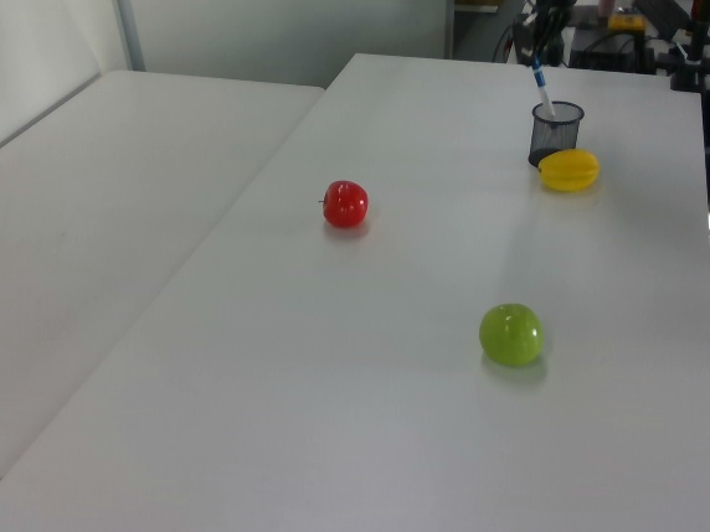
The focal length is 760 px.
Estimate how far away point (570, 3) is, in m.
1.252
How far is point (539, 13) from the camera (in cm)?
126.9
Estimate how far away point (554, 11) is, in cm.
128.9
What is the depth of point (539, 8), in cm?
126.7
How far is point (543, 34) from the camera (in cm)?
130.2
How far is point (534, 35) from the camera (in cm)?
131.5
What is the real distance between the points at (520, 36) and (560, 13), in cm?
7.7
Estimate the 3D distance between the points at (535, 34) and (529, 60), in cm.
5.2
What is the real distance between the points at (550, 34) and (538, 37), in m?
0.031
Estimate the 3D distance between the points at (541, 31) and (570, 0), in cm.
7.1
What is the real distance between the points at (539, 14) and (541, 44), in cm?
8.7
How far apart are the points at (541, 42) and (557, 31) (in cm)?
3.3
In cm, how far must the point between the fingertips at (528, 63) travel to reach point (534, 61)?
1.2
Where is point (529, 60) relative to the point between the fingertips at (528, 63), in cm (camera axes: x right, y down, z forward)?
-0.4, -0.1, -2.3
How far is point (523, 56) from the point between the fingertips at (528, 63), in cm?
3.0
